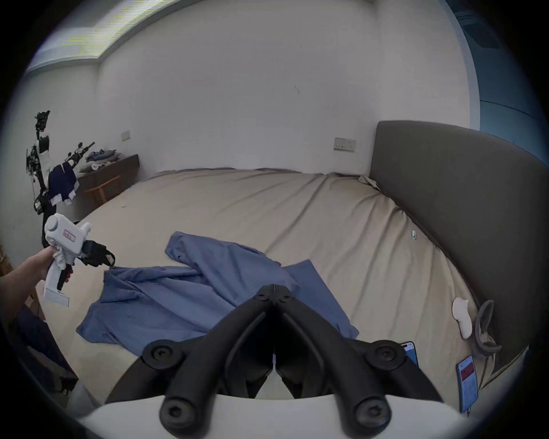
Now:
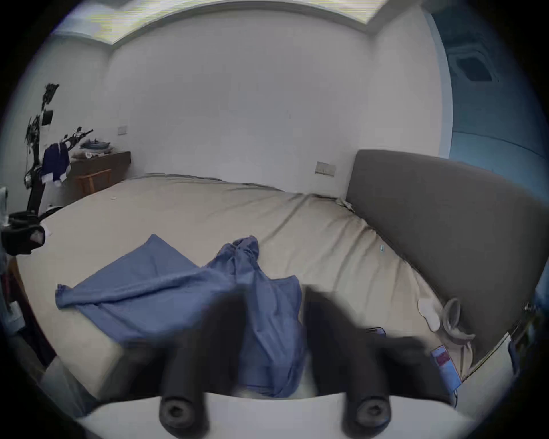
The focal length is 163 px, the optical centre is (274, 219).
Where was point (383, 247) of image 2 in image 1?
[414, 232]
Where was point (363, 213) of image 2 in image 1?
[389, 192]
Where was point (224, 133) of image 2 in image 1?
[230, 120]
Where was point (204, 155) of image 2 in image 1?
[212, 146]
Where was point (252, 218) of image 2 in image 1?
[267, 209]
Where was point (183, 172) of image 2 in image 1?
[193, 166]
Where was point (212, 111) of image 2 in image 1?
[214, 98]
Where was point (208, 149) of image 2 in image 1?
[216, 138]
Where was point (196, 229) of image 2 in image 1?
[206, 229]
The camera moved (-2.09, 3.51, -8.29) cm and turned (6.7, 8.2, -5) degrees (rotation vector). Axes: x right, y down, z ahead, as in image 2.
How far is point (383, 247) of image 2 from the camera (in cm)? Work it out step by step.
In image 1: (414, 232)
Lens distortion: too large to triangulate
Depth by eye ≈ 68.8 cm
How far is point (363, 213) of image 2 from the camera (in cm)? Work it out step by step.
In image 1: (389, 192)
Lens distortion: too large to triangulate
Depth by eye ≈ 106.4 cm
